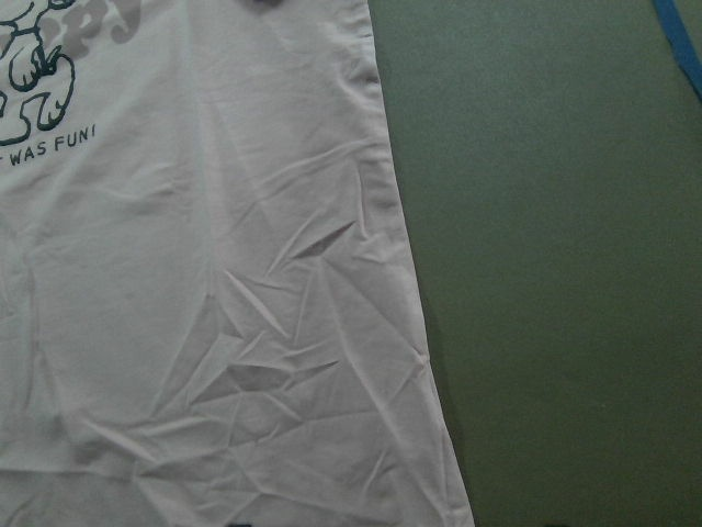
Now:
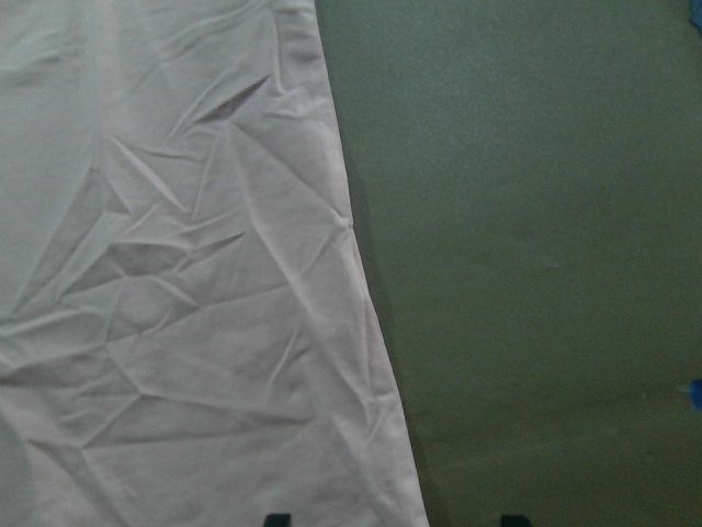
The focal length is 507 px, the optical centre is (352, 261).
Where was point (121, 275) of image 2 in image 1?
[238, 390]
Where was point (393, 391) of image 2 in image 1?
[465, 506]
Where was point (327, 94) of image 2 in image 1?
[404, 239]
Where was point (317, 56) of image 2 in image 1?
[395, 203]
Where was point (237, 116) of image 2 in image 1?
[328, 254]
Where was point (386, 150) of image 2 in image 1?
[457, 294]
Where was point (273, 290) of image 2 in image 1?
[364, 412]
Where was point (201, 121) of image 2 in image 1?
[297, 257]
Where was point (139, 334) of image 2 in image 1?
[256, 442]
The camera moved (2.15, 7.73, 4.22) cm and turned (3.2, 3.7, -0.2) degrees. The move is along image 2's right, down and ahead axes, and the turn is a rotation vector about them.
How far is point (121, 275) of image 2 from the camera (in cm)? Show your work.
In image 1: (238, 390)
Lens distortion: small
With the camera's turn undone = (238, 390) rotated by (-3.2, -3.7, 0.2) degrees = (200, 423)
Shift in y = 423 − 275 = 148 px
Pixels from centre = 423 − 261 = 162 px
Depth = (focal length × move down − pixels from centre × move ahead) ÷ shift = (507 × 7.73 − 162 × 4.22) ÷ 148 = (3919.11 − 683.64) ÷ 148 = 3235.47 ÷ 148 = 21.9 cm
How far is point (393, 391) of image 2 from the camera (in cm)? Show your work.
In image 1: (465, 506)
Lens distortion: small
With the camera's turn undone = (465, 506) rotated by (-3.2, -3.7, 0.2) degrees = (433, 539)
Shift in y = 539 − 391 = 148 px
Pixels from centre = 539 − 261 = 278 px
Depth = (focal length × move down − pixels from centre × move ahead) ÷ shift = (507 × 7.73 − 278 × 4.22) ÷ 148 = (3919.11 − 1173.16) ÷ 148 = 2745.95 ÷ 148 = 18.6 cm
